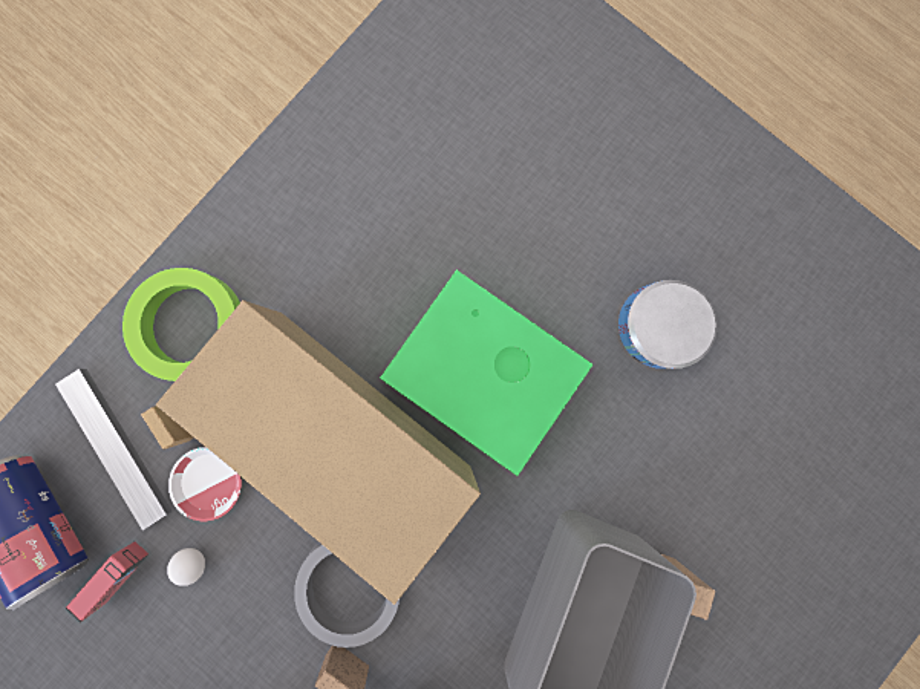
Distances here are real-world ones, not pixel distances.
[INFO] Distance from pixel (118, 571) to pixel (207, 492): 9.5 centimeters
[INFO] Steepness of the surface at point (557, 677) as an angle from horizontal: 0 deg
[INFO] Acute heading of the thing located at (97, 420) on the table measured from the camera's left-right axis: 57 deg
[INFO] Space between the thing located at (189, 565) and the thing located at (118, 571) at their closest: 2.9 centimeters
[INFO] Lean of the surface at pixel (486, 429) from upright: 90 deg
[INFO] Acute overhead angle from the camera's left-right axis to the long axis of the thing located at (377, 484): 39 deg
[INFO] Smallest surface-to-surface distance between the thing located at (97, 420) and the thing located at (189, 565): 3.6 centimeters
